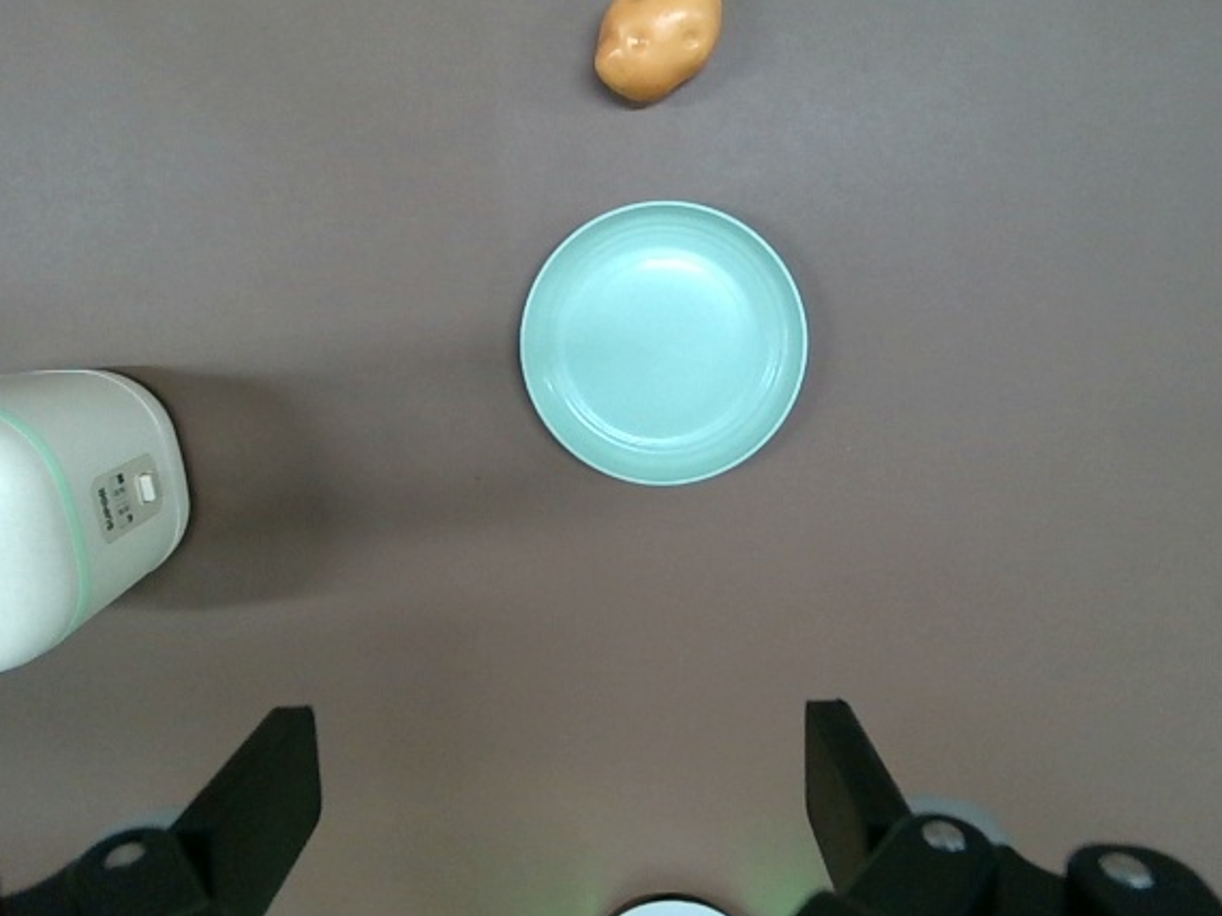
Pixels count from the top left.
Determine whether the pale green plate is narrower than 100 millimeters. -> no
From the camera's point of view, which is nearer: the pale green plate or the cooker? -> The cooker, it seems.
distance camera the potato -> About 501 millimeters.
